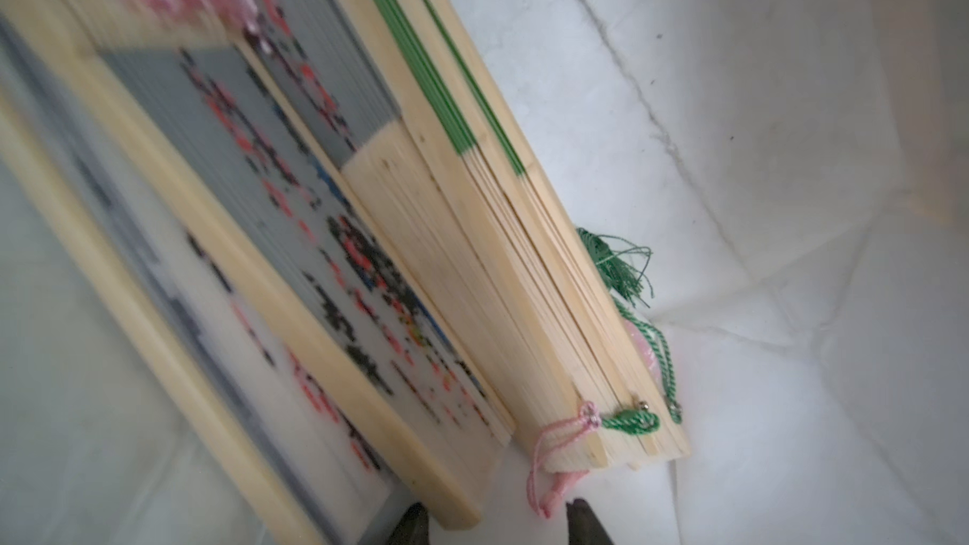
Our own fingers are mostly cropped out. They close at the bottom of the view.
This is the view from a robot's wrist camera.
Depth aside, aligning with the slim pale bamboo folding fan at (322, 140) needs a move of 45 millimetres to the left and 84 millimetres up.
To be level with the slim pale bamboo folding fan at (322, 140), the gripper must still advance 33 millimetres.
